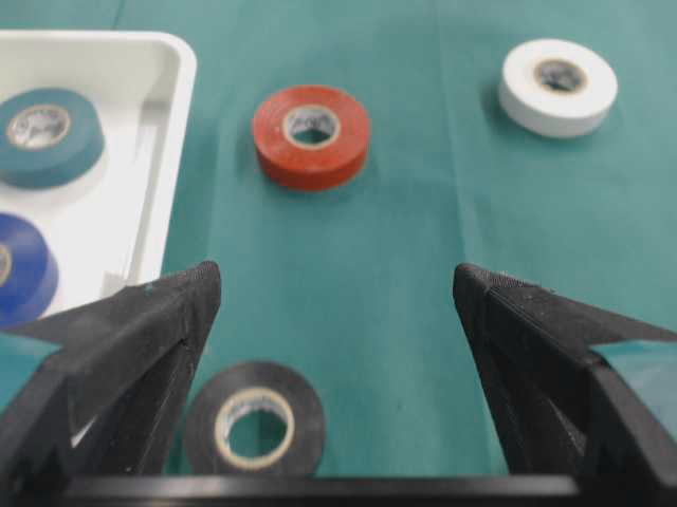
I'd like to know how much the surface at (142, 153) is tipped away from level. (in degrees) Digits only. 1
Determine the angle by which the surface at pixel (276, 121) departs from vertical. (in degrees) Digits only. 90
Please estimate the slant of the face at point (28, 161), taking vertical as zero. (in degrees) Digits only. 88
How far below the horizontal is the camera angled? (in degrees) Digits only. 57
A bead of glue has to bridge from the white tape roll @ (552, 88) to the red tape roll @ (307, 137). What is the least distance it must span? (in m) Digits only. 0.095
